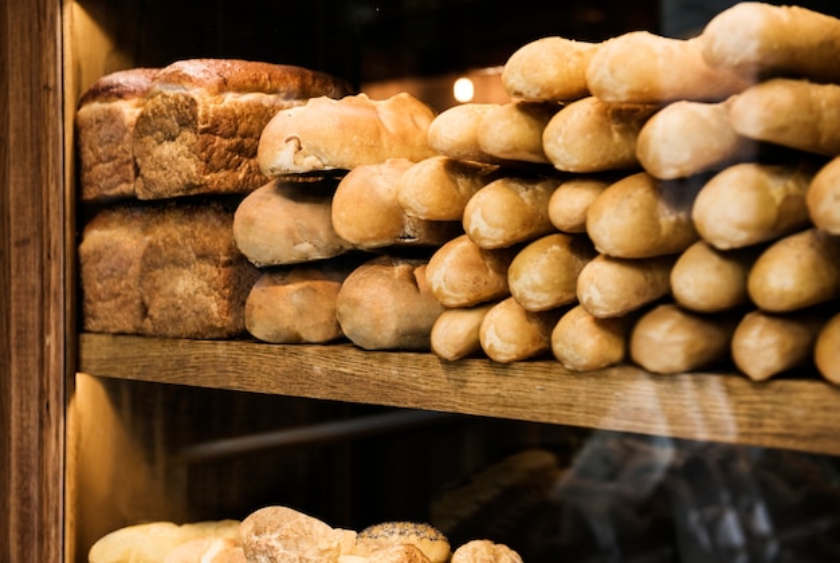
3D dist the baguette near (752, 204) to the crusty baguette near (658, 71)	4.5 inches
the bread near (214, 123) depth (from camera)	55.2 inches
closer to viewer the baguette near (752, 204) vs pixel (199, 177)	the baguette near (752, 204)
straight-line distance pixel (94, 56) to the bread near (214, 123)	7.1 inches
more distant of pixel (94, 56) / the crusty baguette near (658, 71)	pixel (94, 56)
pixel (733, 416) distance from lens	40.7 inches
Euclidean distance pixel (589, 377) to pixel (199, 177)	17.9 inches
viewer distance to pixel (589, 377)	43.3 inches
